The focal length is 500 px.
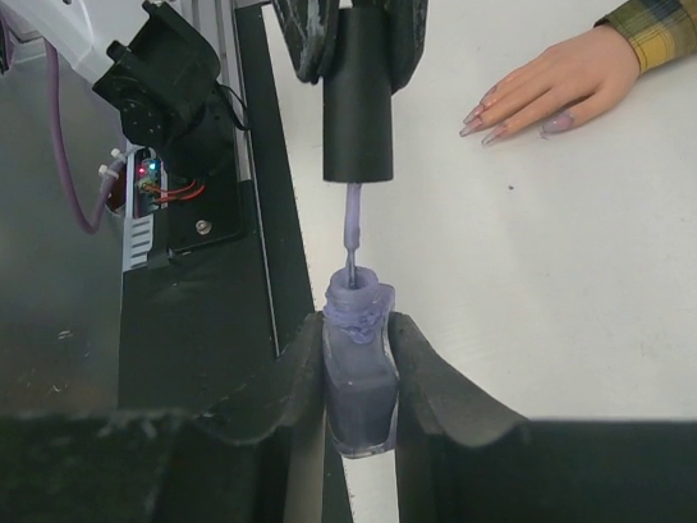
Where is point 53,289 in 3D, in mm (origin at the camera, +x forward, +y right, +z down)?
(459, -268, 26)

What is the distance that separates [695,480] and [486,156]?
1.461ft

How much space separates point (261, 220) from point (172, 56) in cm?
15.2

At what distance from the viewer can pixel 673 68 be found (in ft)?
1.51

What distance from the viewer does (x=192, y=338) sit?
407 millimetres

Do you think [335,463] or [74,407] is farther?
[74,407]

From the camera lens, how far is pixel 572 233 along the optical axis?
1.305 feet

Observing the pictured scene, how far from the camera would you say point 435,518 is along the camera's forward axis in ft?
0.23

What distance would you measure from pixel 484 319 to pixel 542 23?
0.34 m

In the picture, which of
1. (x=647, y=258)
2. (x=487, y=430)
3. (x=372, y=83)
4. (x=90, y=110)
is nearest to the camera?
(x=487, y=430)

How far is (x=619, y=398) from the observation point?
332mm

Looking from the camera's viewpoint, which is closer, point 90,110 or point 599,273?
point 599,273

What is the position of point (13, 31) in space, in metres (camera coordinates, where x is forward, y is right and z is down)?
(0.657, -0.431, -0.297)

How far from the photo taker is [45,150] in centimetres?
55.4

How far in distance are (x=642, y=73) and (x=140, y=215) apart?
0.49 meters

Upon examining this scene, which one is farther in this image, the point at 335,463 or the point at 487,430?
the point at 335,463

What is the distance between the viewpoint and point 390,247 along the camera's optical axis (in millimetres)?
423

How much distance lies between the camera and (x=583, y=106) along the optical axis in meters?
0.43

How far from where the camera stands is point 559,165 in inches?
16.98

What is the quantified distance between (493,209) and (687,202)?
154 mm

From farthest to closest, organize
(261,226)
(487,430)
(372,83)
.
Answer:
(261,226) > (372,83) > (487,430)

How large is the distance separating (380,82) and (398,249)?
32.0cm

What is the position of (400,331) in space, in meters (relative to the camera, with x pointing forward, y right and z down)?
(0.125, 0.013, 0.018)
